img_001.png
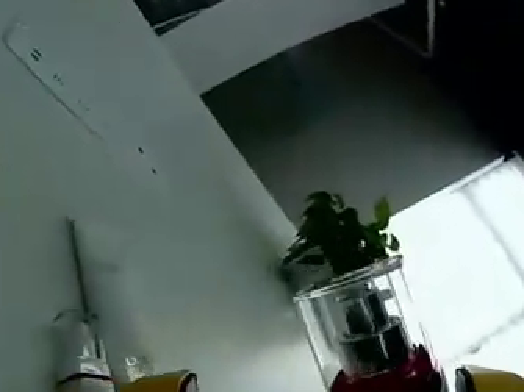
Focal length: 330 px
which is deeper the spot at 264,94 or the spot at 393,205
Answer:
Probably the spot at 264,94.
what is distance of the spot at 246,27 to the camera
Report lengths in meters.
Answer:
2.57 metres, roughly.
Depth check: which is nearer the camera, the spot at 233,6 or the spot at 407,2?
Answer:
The spot at 233,6, it seems.
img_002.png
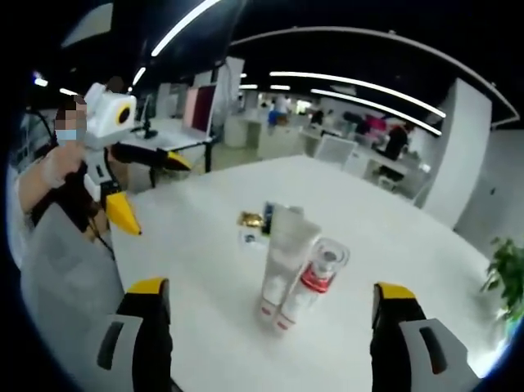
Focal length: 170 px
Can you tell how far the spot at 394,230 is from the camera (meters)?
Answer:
That's 0.53 metres.
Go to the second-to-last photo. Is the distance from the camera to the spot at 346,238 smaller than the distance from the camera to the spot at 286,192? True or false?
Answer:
true
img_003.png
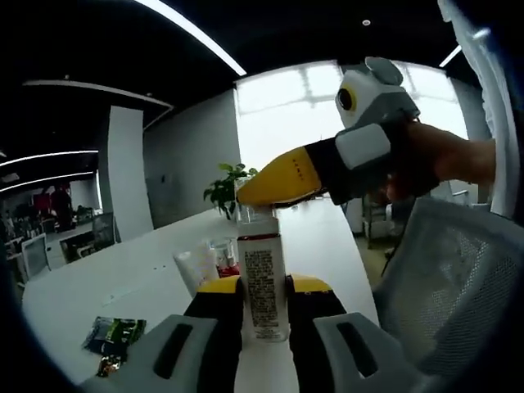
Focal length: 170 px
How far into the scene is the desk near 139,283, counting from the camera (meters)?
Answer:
Somewhere near 0.36 metres.
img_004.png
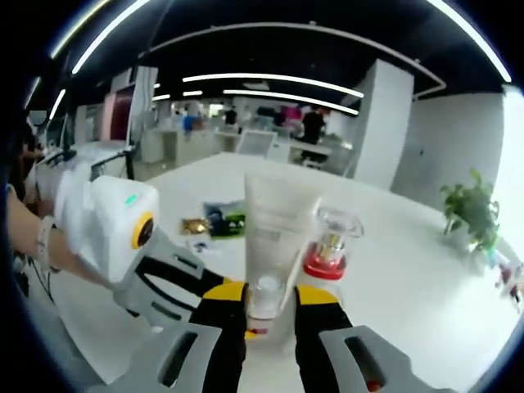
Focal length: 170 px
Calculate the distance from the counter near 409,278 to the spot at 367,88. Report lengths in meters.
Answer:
About 3.35 metres, straight-line.
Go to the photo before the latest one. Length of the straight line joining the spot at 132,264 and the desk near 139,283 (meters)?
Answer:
It's about 0.18 metres.
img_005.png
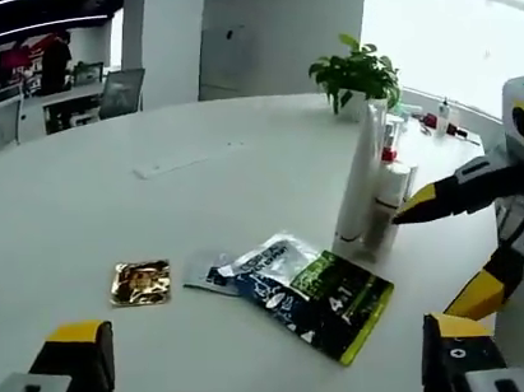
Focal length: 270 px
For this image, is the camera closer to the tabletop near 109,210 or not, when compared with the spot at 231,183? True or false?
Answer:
true
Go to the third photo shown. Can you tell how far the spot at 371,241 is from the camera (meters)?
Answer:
Approximately 1.93 metres.
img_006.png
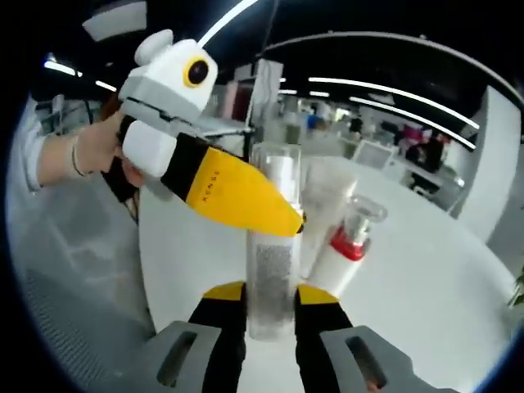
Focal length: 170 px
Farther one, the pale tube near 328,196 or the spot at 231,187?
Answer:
The pale tube near 328,196, I'd say.
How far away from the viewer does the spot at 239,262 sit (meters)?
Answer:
Looks like 0.27 metres.
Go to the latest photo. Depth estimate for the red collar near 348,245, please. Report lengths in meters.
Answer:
Maybe 0.15 metres.
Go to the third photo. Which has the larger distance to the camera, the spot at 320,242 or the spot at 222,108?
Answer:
Farther: the spot at 222,108
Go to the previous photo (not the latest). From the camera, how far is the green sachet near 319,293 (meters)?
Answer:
Somewhere near 0.26 metres.
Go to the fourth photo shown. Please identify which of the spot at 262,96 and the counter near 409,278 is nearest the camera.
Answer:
Going with the counter near 409,278.
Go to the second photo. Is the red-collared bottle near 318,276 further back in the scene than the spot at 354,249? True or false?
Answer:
false
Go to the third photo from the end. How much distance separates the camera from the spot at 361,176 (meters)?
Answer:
2.59 metres from the camera.
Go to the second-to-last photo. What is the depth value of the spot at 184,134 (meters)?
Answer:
0.71 metres from the camera.
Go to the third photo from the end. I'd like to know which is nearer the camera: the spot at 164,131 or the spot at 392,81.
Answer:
The spot at 392,81 is nearer the lens.
